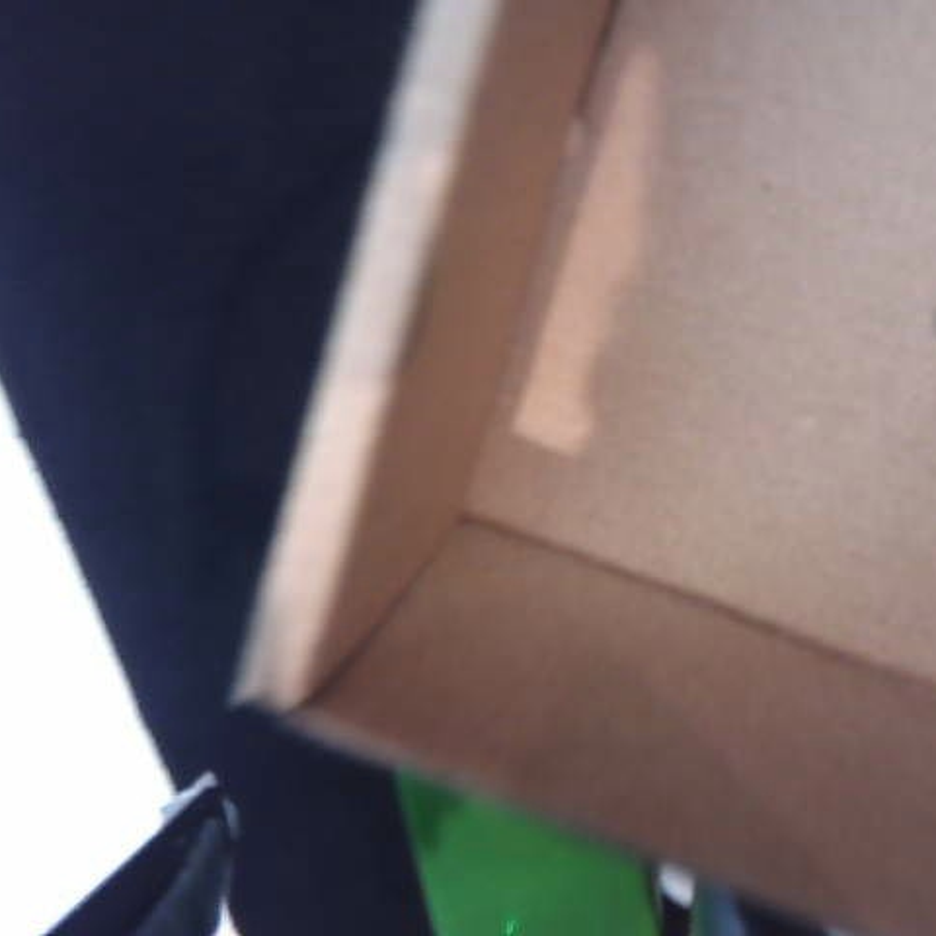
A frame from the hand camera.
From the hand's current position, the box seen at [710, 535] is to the right.
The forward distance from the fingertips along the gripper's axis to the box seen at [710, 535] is 0.048 meters.
